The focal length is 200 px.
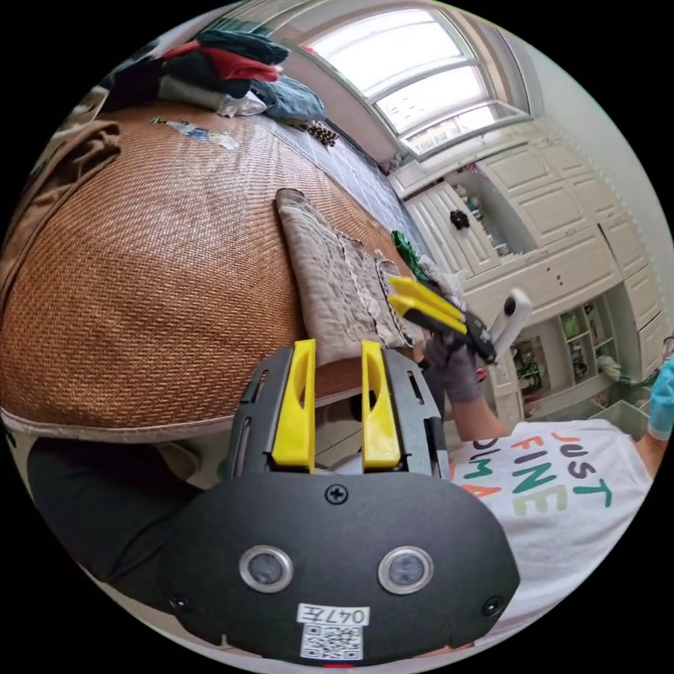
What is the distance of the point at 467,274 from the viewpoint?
195.3 centimetres

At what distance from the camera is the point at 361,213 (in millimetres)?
945

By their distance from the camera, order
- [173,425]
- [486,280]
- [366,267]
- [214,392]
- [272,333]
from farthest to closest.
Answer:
[486,280]
[366,267]
[272,333]
[214,392]
[173,425]

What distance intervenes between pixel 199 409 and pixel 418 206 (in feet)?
10.406

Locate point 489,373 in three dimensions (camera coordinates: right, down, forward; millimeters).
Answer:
(1614, 332, 1754)

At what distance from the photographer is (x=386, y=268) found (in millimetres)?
763

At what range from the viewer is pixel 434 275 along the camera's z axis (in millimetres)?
1599

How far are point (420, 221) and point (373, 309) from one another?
2534mm

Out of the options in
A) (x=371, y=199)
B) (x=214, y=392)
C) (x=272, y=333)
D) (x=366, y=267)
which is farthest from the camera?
(x=371, y=199)

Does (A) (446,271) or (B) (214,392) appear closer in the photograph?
(B) (214,392)

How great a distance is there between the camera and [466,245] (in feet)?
6.394

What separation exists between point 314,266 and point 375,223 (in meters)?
0.984

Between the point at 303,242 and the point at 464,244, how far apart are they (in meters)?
2.486

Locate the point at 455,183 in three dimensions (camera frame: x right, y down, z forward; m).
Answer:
(1.689, -2.315, 2.023)

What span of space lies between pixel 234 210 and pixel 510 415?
9.096 ft

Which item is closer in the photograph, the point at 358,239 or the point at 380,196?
the point at 358,239

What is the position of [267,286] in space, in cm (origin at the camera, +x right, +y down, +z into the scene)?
(-11.5, -8.8, 29.7)

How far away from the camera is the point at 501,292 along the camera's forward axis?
5.677 feet

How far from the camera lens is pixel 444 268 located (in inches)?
83.44

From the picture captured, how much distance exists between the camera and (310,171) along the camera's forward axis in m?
0.632

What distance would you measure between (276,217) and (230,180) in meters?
0.135

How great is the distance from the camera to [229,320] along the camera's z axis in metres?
0.233
